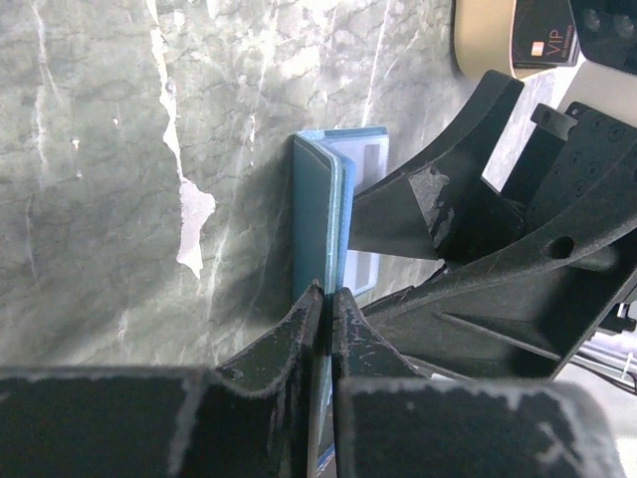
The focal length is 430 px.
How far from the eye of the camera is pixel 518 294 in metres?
0.147

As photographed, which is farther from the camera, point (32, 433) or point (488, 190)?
point (488, 190)

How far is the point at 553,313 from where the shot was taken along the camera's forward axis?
15.1cm

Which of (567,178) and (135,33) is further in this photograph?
(567,178)

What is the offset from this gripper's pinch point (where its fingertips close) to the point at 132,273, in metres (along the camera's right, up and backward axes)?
(-0.068, 0.007, -0.003)

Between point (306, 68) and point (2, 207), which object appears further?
point (306, 68)

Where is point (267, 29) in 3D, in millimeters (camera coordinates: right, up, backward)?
(-20, 83, -171)

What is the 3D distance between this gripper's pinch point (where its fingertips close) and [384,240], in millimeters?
80

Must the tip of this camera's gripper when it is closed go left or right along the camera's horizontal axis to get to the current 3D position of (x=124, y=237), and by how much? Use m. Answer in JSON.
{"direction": "left", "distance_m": 0.068}

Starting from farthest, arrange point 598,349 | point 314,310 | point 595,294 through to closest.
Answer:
point 598,349 → point 595,294 → point 314,310

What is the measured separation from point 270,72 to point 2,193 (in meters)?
0.104

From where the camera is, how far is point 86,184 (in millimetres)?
133

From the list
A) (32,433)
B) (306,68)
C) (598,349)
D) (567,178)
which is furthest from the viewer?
(598,349)

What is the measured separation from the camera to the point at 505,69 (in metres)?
0.279

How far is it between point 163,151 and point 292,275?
3.69 inches

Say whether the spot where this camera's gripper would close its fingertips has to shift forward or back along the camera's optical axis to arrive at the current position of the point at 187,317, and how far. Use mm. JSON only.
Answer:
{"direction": "forward", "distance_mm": 26}

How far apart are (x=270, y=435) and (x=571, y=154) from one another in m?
0.166

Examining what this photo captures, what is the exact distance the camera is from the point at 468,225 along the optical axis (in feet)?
0.726

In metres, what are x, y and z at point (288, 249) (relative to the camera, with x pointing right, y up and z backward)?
(-0.014, -0.005, -0.213)

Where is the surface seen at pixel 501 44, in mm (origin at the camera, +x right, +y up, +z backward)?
(118, 126, -269)

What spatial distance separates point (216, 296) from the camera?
0.184 meters

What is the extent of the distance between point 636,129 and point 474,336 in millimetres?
92

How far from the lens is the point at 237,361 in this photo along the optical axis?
0.277 ft

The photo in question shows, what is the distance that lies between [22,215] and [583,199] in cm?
16.7

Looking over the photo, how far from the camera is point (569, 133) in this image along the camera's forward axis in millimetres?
178

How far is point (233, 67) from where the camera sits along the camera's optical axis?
0.164 m

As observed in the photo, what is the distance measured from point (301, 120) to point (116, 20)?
0.286 feet
